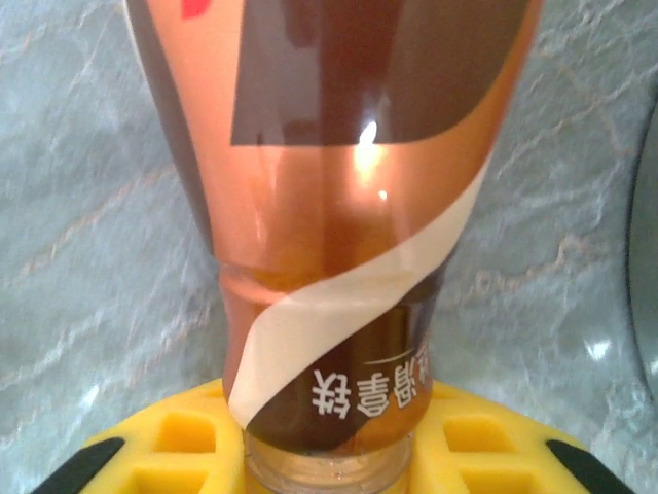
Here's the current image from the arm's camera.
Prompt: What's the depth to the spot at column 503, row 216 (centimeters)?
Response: 9.7

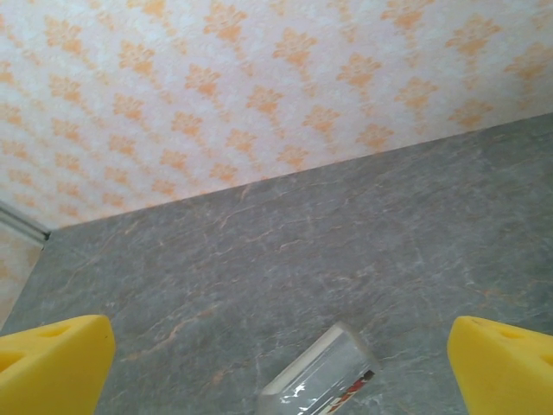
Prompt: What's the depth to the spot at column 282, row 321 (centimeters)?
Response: 47.0

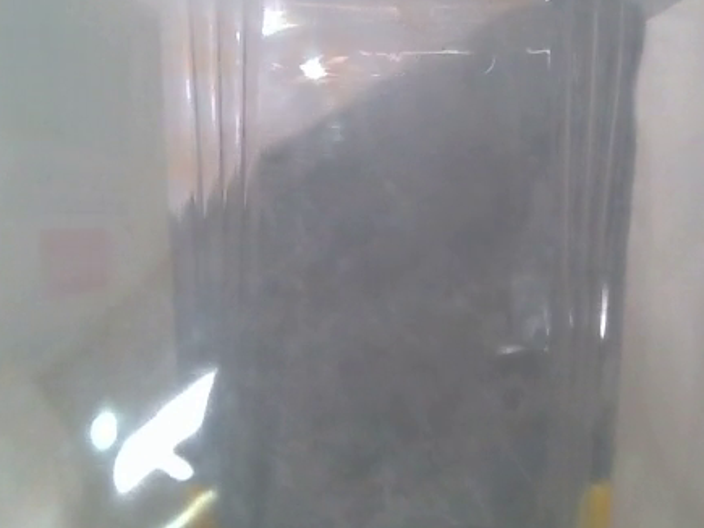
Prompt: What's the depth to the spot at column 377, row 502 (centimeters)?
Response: 29.8

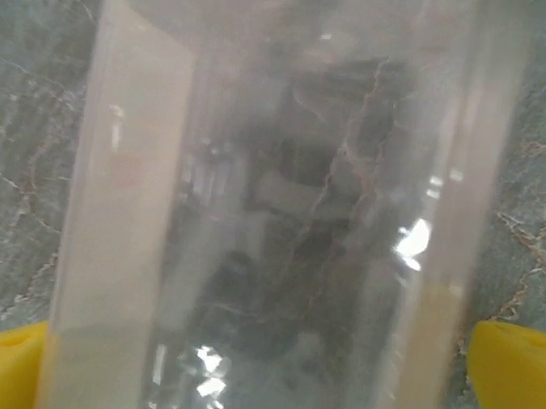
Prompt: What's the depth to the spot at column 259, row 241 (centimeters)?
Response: 11.5

